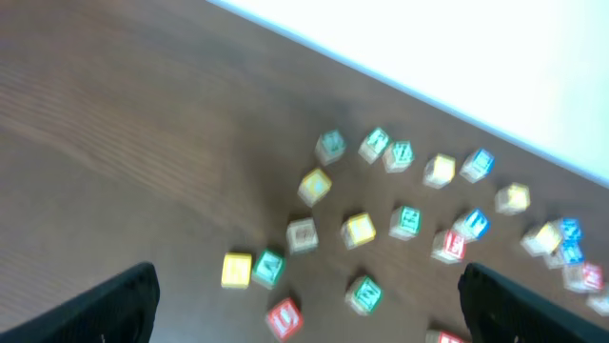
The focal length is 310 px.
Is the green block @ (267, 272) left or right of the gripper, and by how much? For the green block @ (267, 272): 0.044 metres to the left.
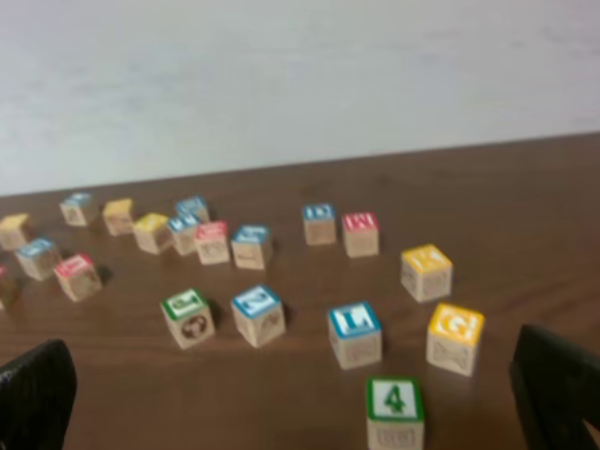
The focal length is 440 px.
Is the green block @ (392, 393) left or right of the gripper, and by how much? For the green block @ (392, 393): 0.062 metres to the right.
